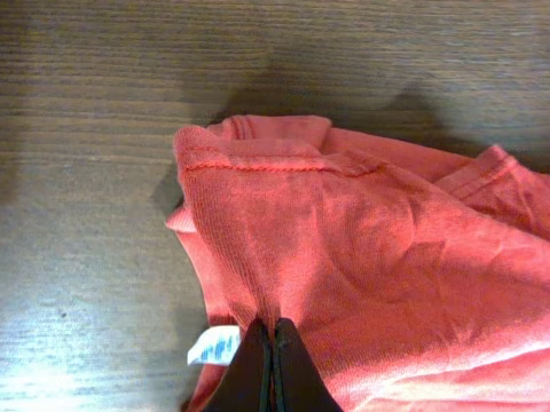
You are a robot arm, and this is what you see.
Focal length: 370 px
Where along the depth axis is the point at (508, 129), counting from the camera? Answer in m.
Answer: 0.220
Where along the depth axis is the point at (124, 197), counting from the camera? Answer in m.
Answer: 0.216
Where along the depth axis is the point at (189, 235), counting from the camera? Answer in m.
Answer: 0.224
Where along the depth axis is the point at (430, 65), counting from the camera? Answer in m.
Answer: 0.205
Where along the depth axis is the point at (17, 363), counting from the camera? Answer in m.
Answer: 0.245
